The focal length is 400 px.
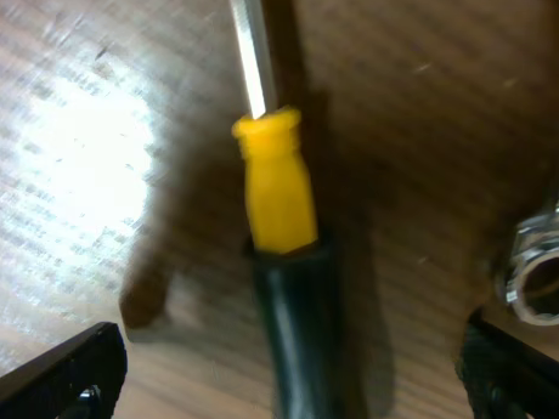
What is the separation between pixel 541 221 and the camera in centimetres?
7.4

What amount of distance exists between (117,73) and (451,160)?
2.60 inches

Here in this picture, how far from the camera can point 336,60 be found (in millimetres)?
70

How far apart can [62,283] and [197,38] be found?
68 millimetres

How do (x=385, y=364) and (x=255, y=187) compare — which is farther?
(x=385, y=364)

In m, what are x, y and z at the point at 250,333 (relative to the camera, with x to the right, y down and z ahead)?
(-0.007, 0.031, 0.099)

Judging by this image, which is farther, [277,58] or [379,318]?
[379,318]

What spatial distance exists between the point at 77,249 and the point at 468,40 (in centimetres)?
9.2

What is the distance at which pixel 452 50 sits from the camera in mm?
68

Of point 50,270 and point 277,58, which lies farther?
point 50,270

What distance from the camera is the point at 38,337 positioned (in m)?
0.106

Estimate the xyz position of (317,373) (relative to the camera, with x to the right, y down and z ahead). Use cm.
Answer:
(0.8, 3.3, 8.0)

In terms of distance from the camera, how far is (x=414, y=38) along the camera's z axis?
67 millimetres

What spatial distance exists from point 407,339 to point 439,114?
5.5 cm

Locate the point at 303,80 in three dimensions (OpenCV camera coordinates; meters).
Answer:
(0.004, -0.024, 0.072)

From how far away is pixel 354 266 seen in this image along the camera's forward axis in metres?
0.088

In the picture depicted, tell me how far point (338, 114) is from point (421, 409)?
85mm

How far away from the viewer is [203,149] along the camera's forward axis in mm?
79

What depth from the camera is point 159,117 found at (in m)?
0.077

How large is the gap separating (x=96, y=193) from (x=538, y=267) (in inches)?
3.77

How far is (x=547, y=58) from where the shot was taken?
6.7cm
